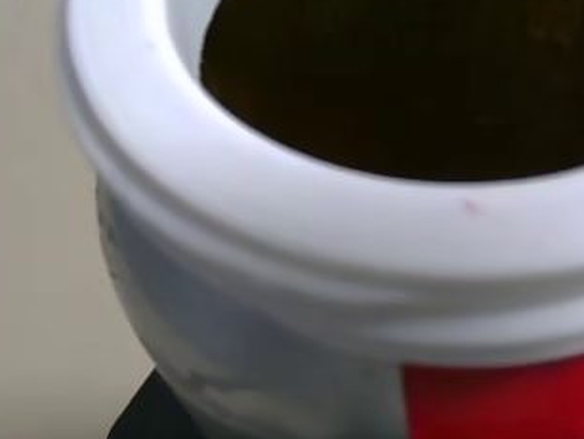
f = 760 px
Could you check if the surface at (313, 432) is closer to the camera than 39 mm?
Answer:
No
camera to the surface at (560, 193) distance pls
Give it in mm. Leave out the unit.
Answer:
46
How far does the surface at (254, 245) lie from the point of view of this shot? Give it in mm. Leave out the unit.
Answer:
48
